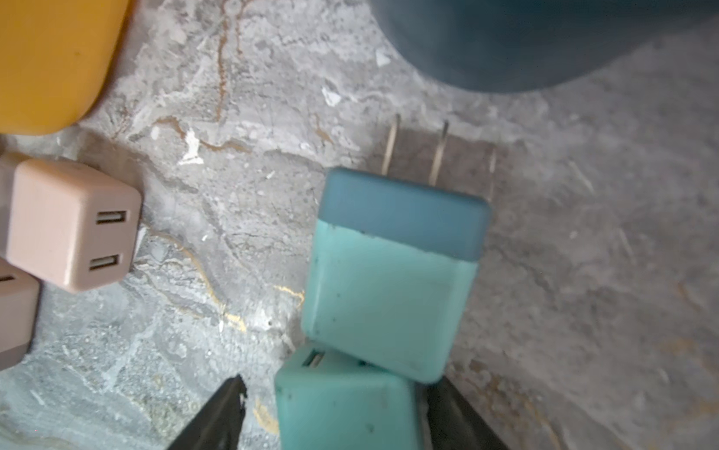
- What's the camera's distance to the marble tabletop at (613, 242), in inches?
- 3.4 in
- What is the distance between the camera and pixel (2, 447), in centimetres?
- 15.9 cm
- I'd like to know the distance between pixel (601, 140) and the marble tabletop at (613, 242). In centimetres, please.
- 2.7 cm
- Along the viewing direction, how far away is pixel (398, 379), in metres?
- 0.079 m
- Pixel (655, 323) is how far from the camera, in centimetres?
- 8.5 cm
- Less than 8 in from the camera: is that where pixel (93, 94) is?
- yes
